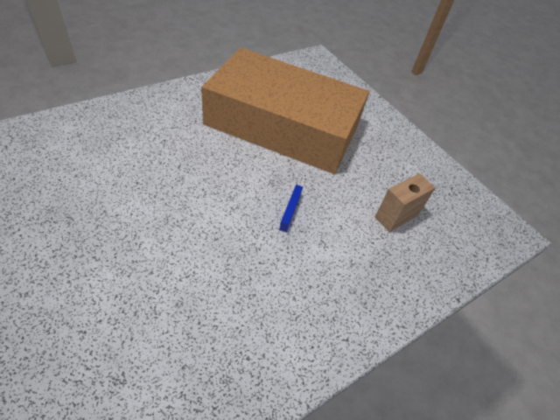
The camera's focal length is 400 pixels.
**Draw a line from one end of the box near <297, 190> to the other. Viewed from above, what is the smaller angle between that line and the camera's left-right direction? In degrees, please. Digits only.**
72

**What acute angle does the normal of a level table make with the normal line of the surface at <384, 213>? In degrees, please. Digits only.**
90

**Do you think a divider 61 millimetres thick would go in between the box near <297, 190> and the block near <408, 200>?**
Yep

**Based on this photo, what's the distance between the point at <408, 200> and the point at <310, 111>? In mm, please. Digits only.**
204

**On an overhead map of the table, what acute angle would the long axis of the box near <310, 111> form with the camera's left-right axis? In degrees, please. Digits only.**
23

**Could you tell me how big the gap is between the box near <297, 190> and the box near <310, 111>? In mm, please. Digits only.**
68

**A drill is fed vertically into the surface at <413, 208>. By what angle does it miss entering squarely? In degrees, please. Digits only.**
90

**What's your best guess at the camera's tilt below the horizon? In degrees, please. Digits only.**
51

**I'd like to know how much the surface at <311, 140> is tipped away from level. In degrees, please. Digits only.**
90

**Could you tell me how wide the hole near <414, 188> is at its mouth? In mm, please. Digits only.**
16

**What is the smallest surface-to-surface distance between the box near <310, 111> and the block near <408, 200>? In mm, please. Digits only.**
97

